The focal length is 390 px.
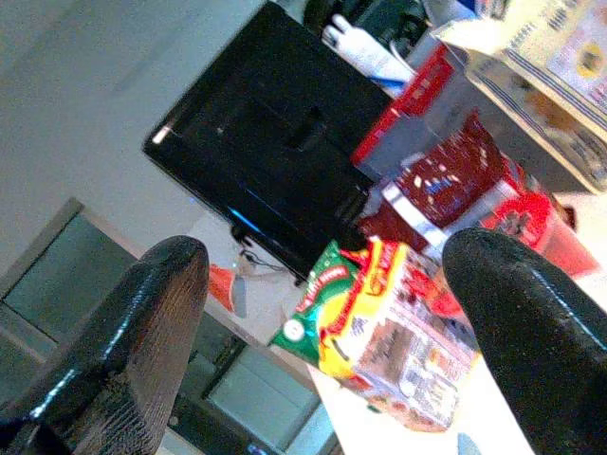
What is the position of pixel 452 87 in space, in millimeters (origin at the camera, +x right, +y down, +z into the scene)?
(180, -163, 453)

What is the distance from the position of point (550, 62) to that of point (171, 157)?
451 millimetres

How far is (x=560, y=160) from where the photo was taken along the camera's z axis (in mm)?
383

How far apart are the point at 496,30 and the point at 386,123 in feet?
0.51

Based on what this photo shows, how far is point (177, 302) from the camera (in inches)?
3.03

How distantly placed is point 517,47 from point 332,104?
0.27 meters

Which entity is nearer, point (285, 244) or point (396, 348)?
point (396, 348)

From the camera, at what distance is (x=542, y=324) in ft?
0.22

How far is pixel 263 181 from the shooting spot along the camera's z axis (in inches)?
20.79

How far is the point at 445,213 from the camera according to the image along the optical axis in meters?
0.39

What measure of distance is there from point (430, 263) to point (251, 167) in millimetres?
270

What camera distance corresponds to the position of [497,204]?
0.37m

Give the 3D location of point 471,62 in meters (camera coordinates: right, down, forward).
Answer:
(0.159, -0.152, 0.355)

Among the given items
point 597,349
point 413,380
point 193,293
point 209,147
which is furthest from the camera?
point 209,147

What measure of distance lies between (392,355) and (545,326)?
0.30 metres

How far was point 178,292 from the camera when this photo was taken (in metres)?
0.08

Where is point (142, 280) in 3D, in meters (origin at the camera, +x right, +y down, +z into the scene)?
(-0.029, 0.010, 0.070)

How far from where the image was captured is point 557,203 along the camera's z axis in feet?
1.27

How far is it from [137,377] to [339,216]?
1.552ft

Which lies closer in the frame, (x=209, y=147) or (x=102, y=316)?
(x=102, y=316)

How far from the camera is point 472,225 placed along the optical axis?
38.8 cm

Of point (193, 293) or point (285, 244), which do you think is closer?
point (193, 293)

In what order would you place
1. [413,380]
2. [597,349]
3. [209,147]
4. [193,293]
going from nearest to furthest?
[597,349], [193,293], [413,380], [209,147]
